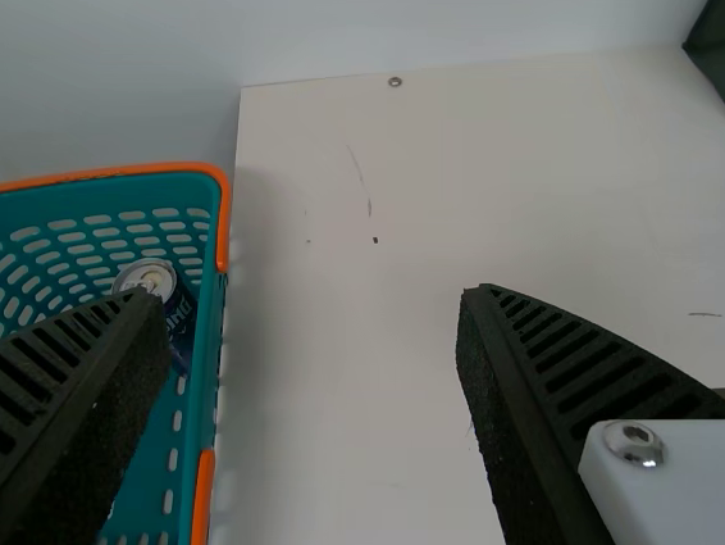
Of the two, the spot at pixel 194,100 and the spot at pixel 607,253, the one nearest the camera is the spot at pixel 607,253.
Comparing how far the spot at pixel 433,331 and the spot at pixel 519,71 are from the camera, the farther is the spot at pixel 519,71.
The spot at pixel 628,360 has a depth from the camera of 8.8 cm.
